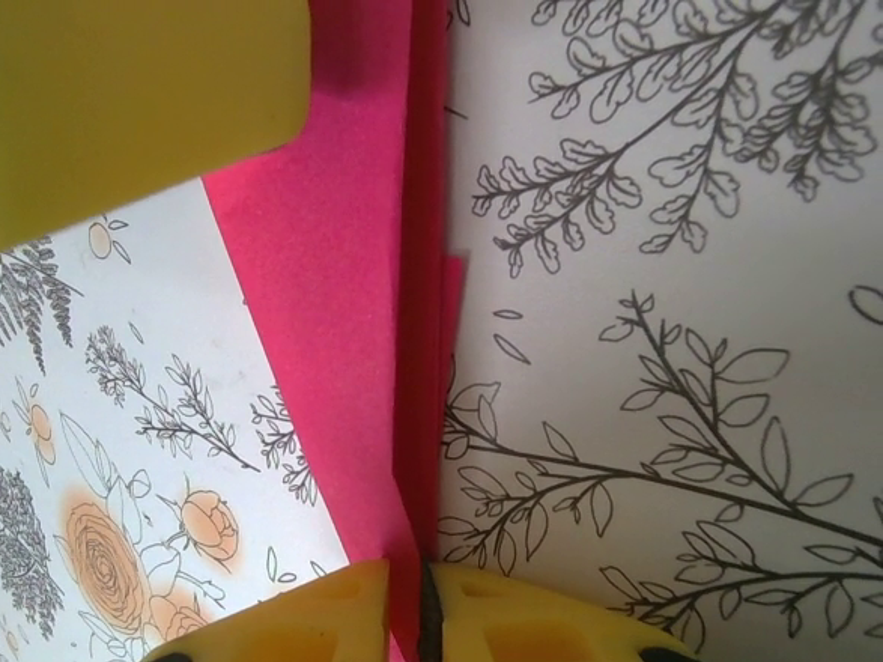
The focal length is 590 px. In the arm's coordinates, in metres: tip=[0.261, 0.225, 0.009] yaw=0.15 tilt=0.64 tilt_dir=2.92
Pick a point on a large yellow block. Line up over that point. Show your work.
Large yellow block: pixel (65, 109)
Spot straight below the gripper: (413, 584)
Gap right in the image ≈ 0.006 m, after correcting for the viewing angle (in raw pixels, the point is left of the landing spot)
Gap up in the image ≈ 0.063 m
Image right, in the arm's axes = (cos(yaw), sin(yaw)) = (cos(0.15), sin(0.15)) = (0.989, 0.149)
Image up, in the arm's axes = (-sin(yaw), cos(yaw)) = (-0.149, 0.989)
Move = gap right * image right + gap up * image up = 0.006 * (0.989, 0.149) + 0.063 * (-0.149, 0.989) = (-0.003, 0.063) m
Target = tip + move = (0.261, 0.225) + (-0.003, 0.063) = (0.258, 0.288) m
Distance to move = sqrt((-0.003)^2 + 0.063^2) = 0.063 m
Lined up to begin with (within 0.02 m)? 0.063 >= 0.02, so no
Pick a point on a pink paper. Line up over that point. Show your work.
Pink paper: pixel (309, 211)
Spot straight below the gripper: (413, 584)
Gap right in the image ≈ -0.014 m
Gap up in the image ≈ 0.058 m
Image right, in the arm's axes = (cos(yaw), sin(yaw)) = (cos(0.15), sin(0.15)) = (0.989, 0.149)
Image up, in the arm's axes = (-sin(yaw), cos(yaw)) = (-0.149, 0.989)
Move = gap right * image right + gap up * image up = -0.014 * (0.989, 0.149) + 0.058 * (-0.149, 0.989) = (-0.022, 0.055) m
Target = tip + move = (0.261, 0.225) + (-0.022, 0.055) = (0.239, 0.280) m
Distance to move = sqrt((-0.022)^2 + 0.055^2) = 0.059 m
Lined up to begin with (within 0.02 m)? 0.059 >= 0.02, so no
